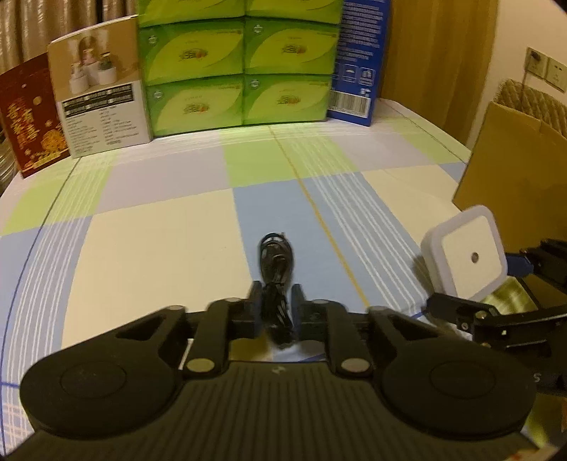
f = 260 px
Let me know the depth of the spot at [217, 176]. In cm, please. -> 26.6 cm.
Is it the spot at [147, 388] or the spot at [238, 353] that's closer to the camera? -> The spot at [147, 388].
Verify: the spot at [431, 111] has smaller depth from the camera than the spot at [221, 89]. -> Nope.
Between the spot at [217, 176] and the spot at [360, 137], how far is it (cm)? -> 22.3 cm.
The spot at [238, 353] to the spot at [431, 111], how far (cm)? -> 77.5 cm.
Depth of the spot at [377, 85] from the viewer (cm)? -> 34.5 cm.
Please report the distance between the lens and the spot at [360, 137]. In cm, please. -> 36.2 cm.
